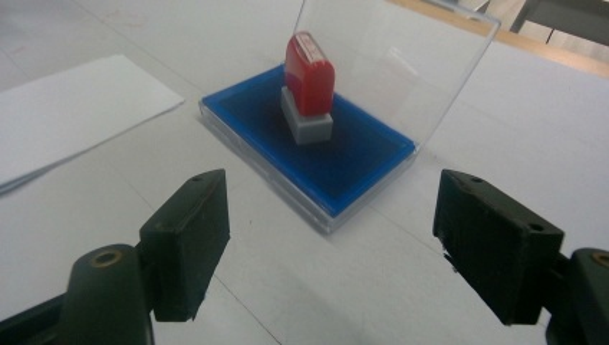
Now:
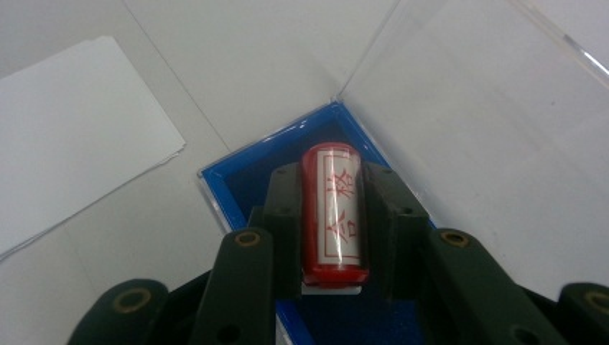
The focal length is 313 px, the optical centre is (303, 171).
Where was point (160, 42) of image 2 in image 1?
[158, 55]
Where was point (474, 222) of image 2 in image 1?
[387, 119]
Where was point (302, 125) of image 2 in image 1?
[265, 74]
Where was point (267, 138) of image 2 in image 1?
[244, 81]
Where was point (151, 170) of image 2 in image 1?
[161, 114]
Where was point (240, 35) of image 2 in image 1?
[214, 49]
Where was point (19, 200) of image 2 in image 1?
[59, 138]
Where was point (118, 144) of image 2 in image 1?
[134, 104]
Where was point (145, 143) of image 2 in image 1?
[155, 101]
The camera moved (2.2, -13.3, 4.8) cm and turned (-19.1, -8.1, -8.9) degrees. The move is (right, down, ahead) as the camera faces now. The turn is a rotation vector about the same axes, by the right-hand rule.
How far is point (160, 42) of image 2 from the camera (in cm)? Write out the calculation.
Same point in image 1: (158, 55)
Lens distortion: small
With the camera's turn undone = (158, 55) rotated by (19.1, 8.1, 8.9) degrees = (215, -98)
Disparity in y = -98 - 42 = -140 px
Pixels from centre = -98 - 171 = -269 px
Depth = (focal length * move down - pixels from centre * move ahead) / disparity = (313 * (-13.3) - (-269) * 4.8) / (-140) = (-4162.9 - (-1291.2)) / (-140) = -2871.7 / (-140) = 20.5 cm
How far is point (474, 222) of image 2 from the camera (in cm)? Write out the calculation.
Same point in image 1: (387, 119)
Lens distortion: small
With the camera's turn undone = (387, 119) rotated by (19.1, 8.1, 8.9) degrees = (468, 15)
Disparity in y = 15 - 222 = -207 px
Pixels from centre = 15 - 171 = -156 px
Depth = (focal length * move down - pixels from centre * move ahead) / disparity = (313 * (-13.3) - (-156) * 4.8) / (-207) = (-4162.9 - (-748.8)) / (-207) = -3414.1 / (-207) = 16.5 cm
